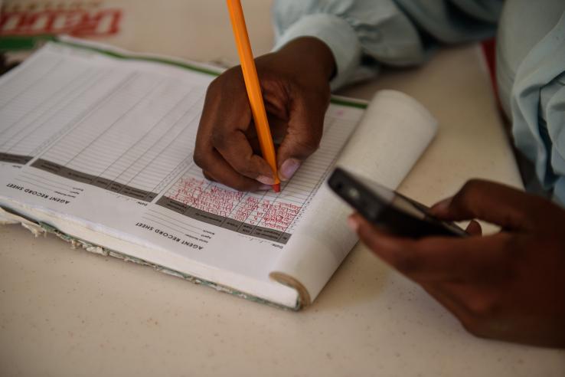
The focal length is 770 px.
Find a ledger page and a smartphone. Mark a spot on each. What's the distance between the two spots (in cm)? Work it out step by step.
Ledger page: pixel (370, 161), depth ≈ 69.1 cm
Smartphone: pixel (389, 208), depth ≈ 51.4 cm
Difference across the image ≈ 3.8 cm
Depth difference = 69.1 - 51.4 = 17.7 cm
Distance = sqrt(difference across the image^2 + depth difference^2) = sqrt(3.8^2 + 17.7^2) = 18.1 cm
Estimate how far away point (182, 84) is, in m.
0.842
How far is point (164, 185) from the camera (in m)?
0.702
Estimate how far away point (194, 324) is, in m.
0.603
